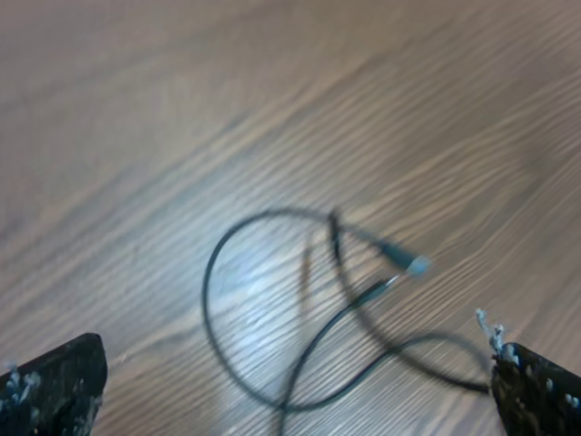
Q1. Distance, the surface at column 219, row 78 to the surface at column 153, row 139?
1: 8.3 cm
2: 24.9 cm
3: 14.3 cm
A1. 1

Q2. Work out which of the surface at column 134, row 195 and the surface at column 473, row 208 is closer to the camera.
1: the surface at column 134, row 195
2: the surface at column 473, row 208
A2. 1

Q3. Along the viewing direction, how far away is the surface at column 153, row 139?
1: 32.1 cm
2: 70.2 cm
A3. 1

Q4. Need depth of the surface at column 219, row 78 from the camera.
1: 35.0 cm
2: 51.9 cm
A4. 1

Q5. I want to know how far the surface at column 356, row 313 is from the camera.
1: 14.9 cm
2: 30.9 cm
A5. 2

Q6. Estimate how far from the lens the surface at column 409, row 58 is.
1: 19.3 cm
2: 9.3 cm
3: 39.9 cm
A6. 3

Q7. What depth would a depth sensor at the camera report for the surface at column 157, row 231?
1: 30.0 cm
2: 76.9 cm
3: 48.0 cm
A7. 1

